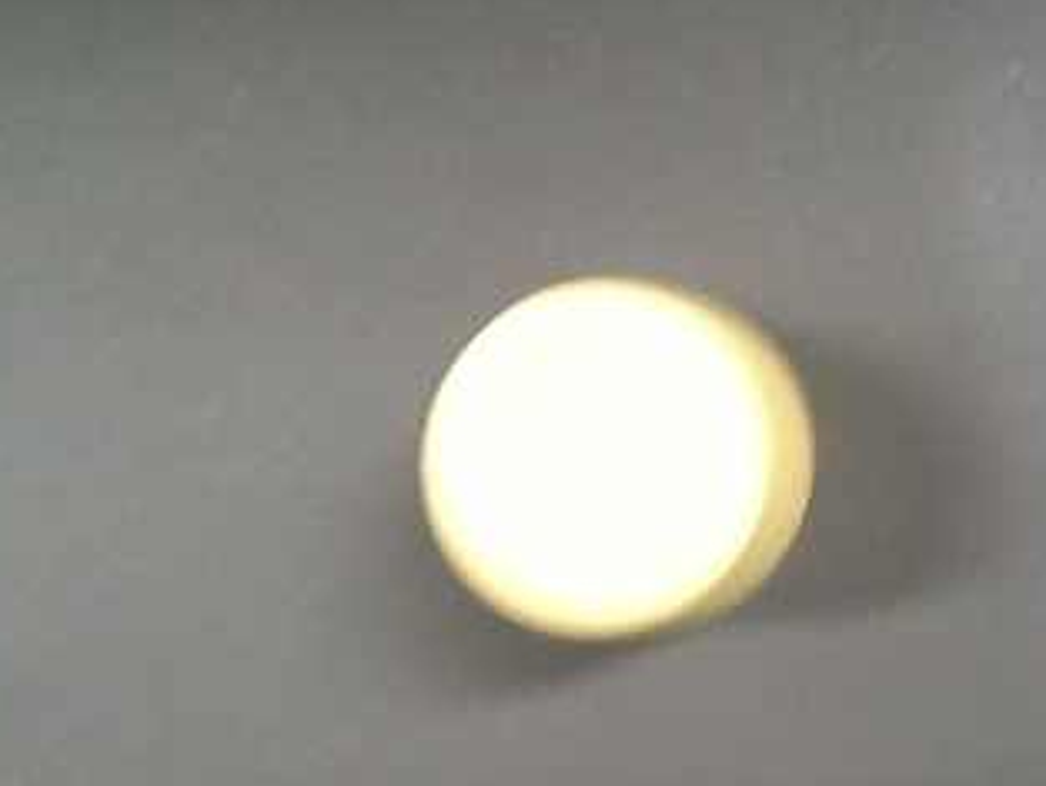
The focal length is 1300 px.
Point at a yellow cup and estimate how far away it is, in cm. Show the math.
Pixel: (616, 459)
Edge pixels: (616, 279), (616, 640)
Size in pixels = 640 - 279 = 361 px
Real size: about 6.2 cm
Distance from the camera = focal length * real size / size in pixels = 1300 * 6.2 / 361 = 22.3 cm
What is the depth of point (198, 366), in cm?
29.8
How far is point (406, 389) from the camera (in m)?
0.30
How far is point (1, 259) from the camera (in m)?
0.30
